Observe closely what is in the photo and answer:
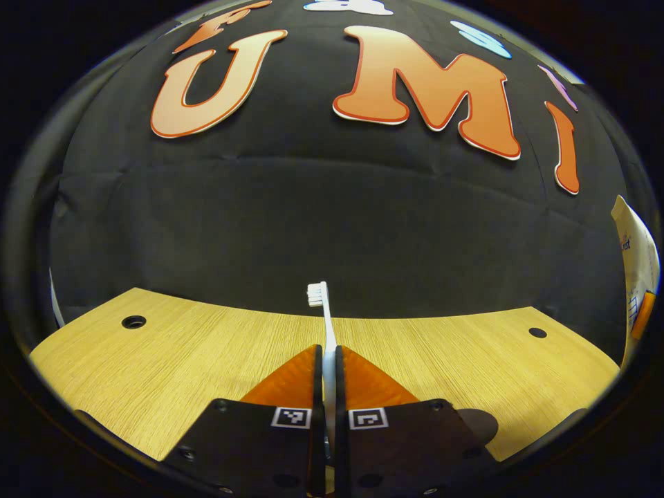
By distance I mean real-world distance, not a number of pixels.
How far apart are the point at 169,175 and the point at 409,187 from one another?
45.6cm

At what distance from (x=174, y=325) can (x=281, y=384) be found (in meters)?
0.38

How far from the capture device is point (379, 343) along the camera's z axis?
0.36 meters

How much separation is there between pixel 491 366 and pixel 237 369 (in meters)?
0.41

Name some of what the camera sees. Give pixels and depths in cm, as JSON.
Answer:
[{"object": "desktop", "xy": [198, 360], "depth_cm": 25.3}]

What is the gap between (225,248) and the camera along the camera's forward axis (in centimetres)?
38.2

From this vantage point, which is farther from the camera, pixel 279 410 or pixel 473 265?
pixel 473 265

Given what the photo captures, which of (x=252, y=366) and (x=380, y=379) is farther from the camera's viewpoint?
(x=252, y=366)

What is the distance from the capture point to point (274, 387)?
0.285 feet

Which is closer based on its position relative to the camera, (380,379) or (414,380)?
(380,379)

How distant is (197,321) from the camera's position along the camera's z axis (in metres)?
0.36

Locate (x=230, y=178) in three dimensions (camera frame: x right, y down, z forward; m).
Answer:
(-0.175, -0.141, 0.339)

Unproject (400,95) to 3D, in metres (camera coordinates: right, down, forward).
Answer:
(0.124, -0.312, 0.292)

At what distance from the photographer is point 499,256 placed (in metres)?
0.40

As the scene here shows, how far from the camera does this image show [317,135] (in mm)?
321

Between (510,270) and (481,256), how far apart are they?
0.13 metres

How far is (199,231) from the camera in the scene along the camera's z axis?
36.9 centimetres

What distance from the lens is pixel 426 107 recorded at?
29.6cm
